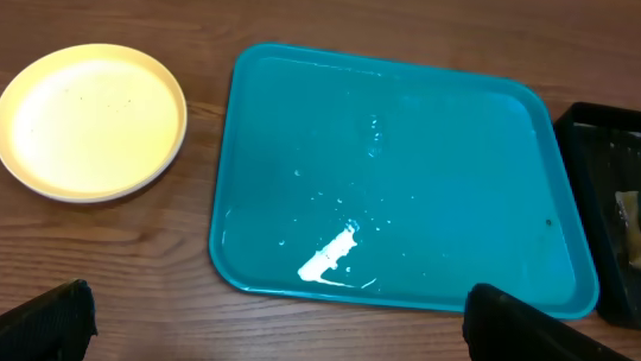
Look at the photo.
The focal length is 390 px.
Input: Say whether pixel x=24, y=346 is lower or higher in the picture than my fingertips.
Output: Lower.
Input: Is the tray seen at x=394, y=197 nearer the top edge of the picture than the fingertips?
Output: Yes.
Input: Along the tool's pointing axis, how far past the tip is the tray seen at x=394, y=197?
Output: 11.8 inches.
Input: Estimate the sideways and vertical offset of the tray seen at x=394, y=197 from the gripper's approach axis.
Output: 5.1 inches to the right, then 6.0 inches down.
